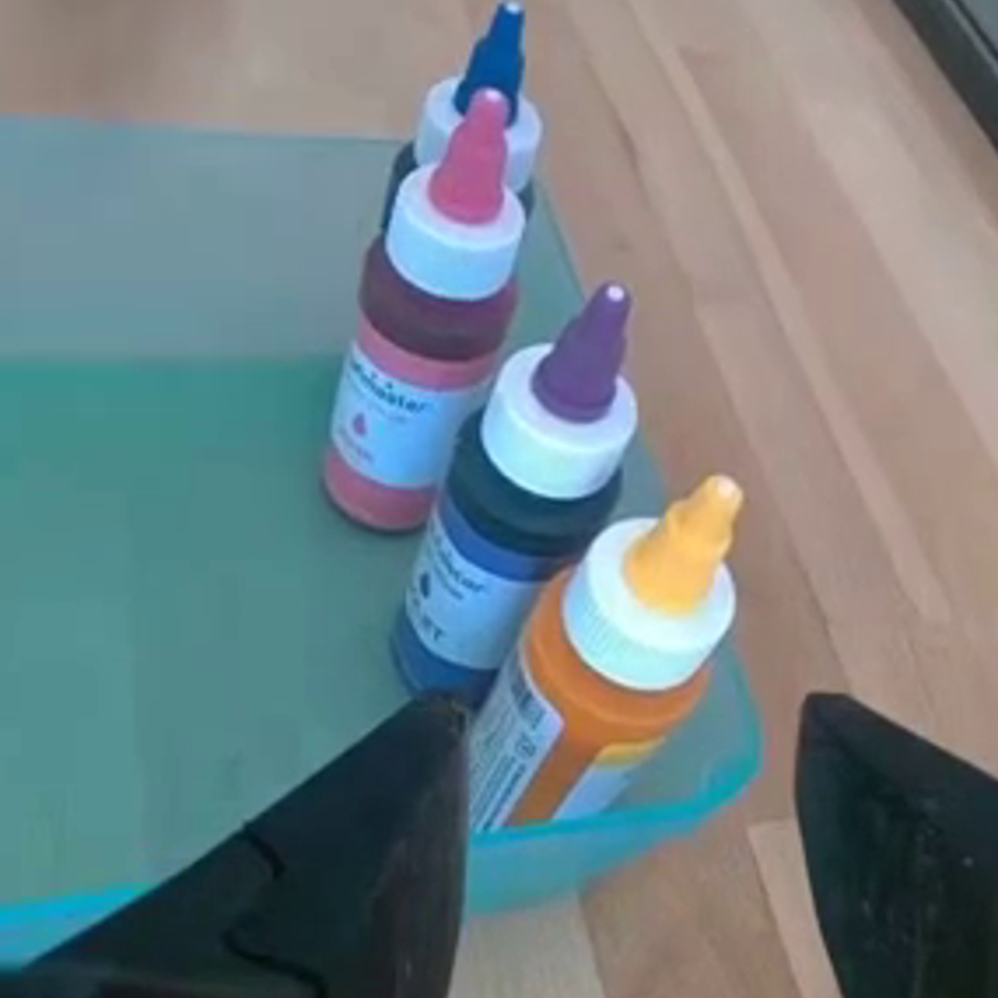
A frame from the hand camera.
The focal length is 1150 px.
Prompt: If the gripper fingers can only open to 20 millimeters, is the pink bottle at x=442, y=253 too wide to fit between them? Write 1 for yes and 0 for no.
Response: 1

Prompt: Please say whether the pink bottle at x=442, y=253 appears left or right of the yellow-orange bottle at x=600, y=691 in the photo.
Response: left

Prompt: Vertically in the image, from the pink bottle at x=442, y=253 to the yellow-orange bottle at x=600, y=691: up or down?
Response: down

